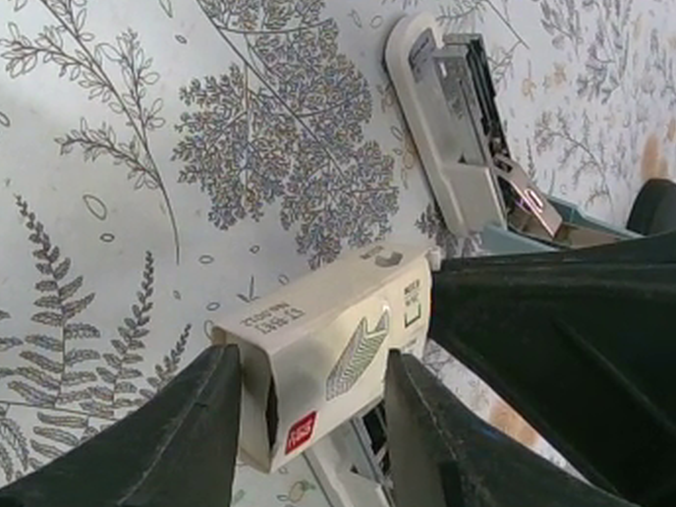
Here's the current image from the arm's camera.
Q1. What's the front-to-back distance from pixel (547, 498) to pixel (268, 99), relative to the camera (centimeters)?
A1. 16.9

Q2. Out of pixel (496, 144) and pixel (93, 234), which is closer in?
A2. pixel (93, 234)

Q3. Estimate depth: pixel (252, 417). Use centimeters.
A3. 14.8

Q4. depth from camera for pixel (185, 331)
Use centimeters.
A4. 23.2

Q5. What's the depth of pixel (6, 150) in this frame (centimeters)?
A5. 17.9

